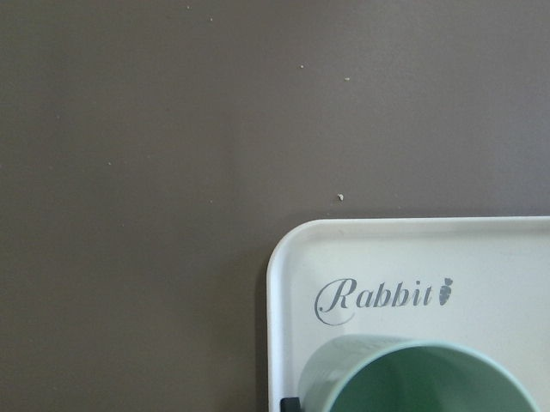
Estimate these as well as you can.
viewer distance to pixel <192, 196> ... 0.229 m
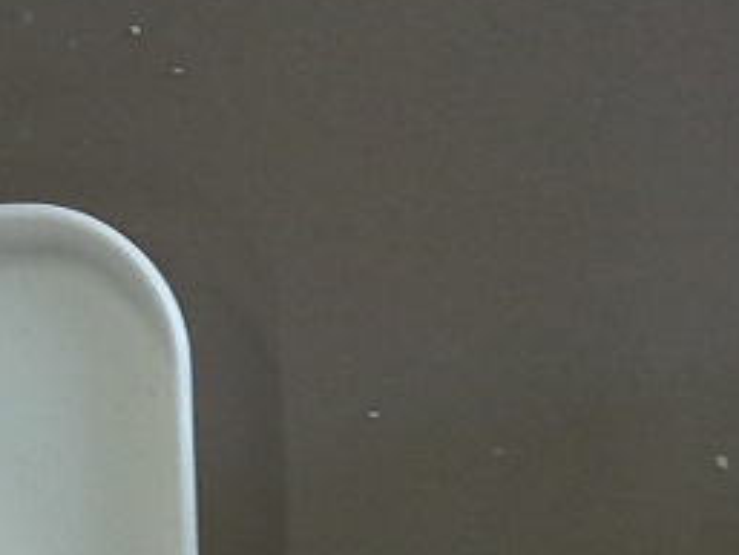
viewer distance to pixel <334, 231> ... 0.284 m
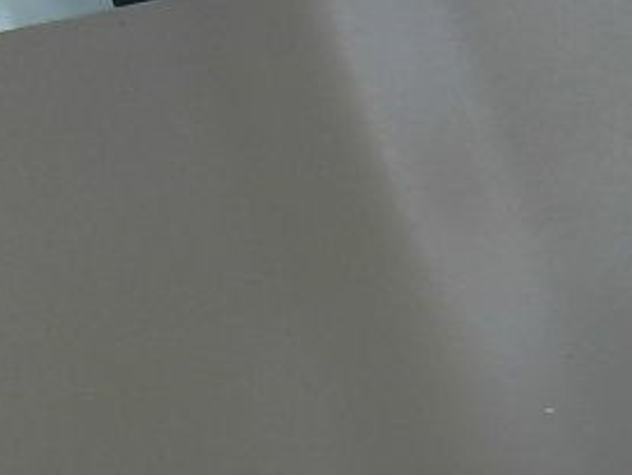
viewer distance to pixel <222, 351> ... 0.405 m
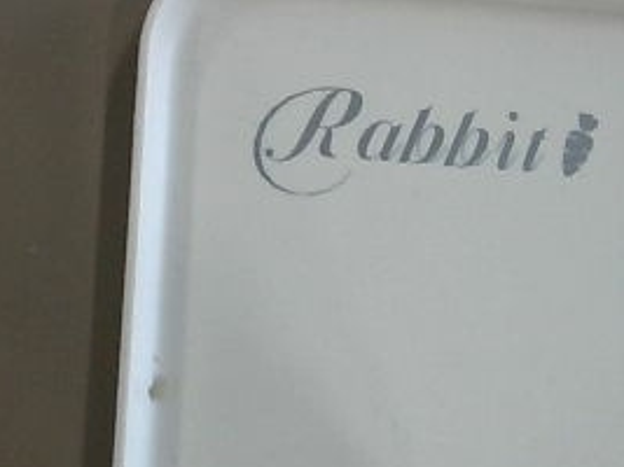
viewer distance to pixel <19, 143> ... 0.250 m
